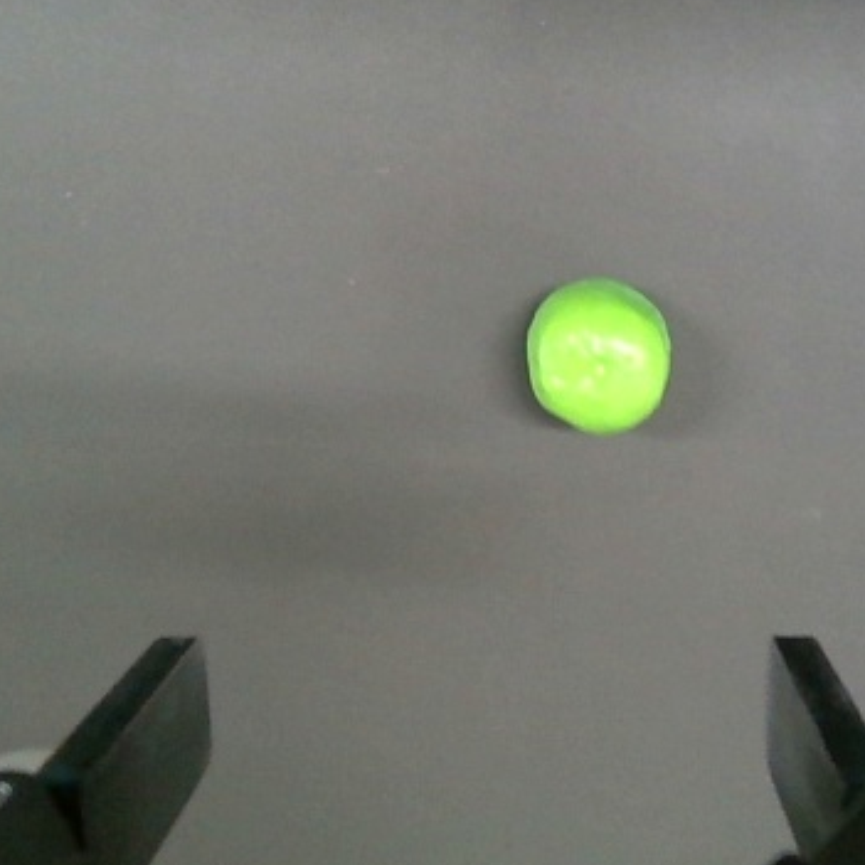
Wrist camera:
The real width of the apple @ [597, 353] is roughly 7.3 cm.
